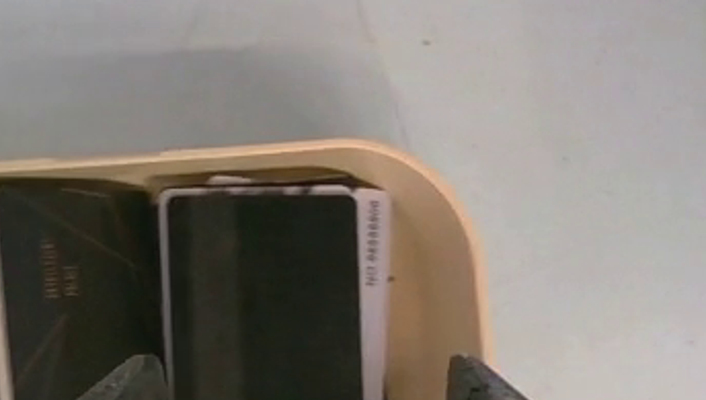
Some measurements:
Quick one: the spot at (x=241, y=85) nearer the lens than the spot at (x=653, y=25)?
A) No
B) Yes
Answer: B
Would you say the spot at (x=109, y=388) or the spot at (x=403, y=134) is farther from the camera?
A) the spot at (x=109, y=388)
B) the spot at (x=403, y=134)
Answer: B
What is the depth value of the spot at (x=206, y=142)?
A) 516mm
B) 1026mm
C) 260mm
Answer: C
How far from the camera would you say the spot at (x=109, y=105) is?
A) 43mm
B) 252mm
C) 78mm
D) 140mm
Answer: B
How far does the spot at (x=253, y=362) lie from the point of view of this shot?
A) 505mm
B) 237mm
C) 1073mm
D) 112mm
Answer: B
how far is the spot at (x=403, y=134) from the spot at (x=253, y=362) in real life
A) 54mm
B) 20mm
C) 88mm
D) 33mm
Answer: C
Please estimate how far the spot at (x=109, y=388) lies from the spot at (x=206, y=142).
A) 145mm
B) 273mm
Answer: A
